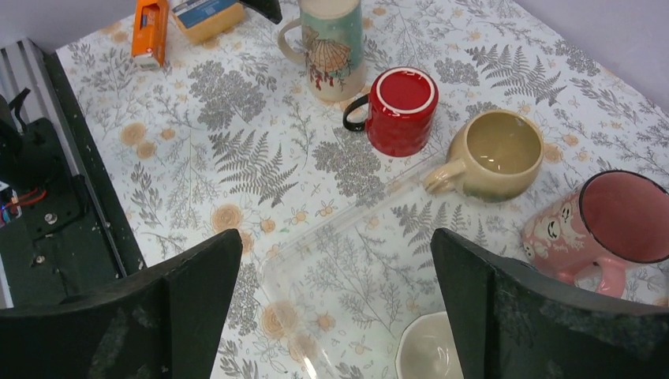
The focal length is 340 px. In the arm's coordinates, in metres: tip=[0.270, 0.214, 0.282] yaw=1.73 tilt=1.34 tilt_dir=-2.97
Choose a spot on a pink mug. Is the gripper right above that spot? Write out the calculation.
Pink mug: at (628, 244)
Spot straight below the gripper: (349, 314)
Offset right in the picture ≈ 0.258 m
Offset up in the picture ≈ 0.046 m
Picture right, in the arm's axes = (cos(yaw), sin(yaw)) = (cos(1.73), sin(1.73)) = (-0.159, 0.987)
Picture up, in the arm's axes = (-sin(yaw), cos(yaw)) = (-0.987, -0.159)
Move = offset right · picture right + offset up · picture up = 0.258 · (-0.159, 0.987) + 0.046 · (-0.987, -0.159) = (-0.086, 0.247) m
Target = tip + move = (0.270, 0.214) + (-0.086, 0.247) = (0.184, 0.461) m
Length of the move = √((-0.086)² + 0.247²) = 0.262 m
Lined up (within 0.02 m)? 0.262 ≥ 0.02, so no
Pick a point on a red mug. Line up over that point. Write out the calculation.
Red mug: at (402, 98)
Spot straight below the gripper: (349, 314)
Offset right in the picture ≈ 0.070 m
Offset up in the picture ≈ 0.232 m
Picture right, in the arm's axes = (cos(yaw), sin(yaw)) = (cos(1.73), sin(1.73)) = (-0.159, 0.987)
Picture up, in the arm's axes = (-sin(yaw), cos(yaw)) = (-0.987, -0.159)
Move = offset right · picture right + offset up · picture up = 0.070 · (-0.159, 0.987) + 0.232 · (-0.987, -0.159) = (-0.240, 0.032) m
Target = tip + move = (0.270, 0.214) + (-0.240, 0.032) = (0.030, 0.246) m
Length of the move = √((-0.240)² + 0.032²) = 0.242 m
Lined up to begin with (within 0.02 m)? 0.242 ≥ 0.02, so no
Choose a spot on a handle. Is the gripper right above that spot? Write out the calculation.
Handle: at (438, 183)
Spot straight below the gripper: (349, 314)
Offset right in the picture ≈ 0.103 m
Offset up in the picture ≈ 0.128 m
Picture right, in the arm's axes = (cos(yaw), sin(yaw)) = (cos(1.73), sin(1.73)) = (-0.159, 0.987)
Picture up, in the arm's axes = (-sin(yaw), cos(yaw)) = (-0.987, -0.159)
Move = offset right · picture right + offset up · picture up = 0.103 · (-0.159, 0.987) + 0.128 · (-0.987, -0.159) = (-0.143, 0.081) m
Target = tip + move = (0.270, 0.214) + (-0.143, 0.081) = (0.127, 0.295) m
Length of the move = √((-0.143)² + 0.081²) = 0.164 m
Lined up (within 0.02 m)? 0.164 ≥ 0.02, so no
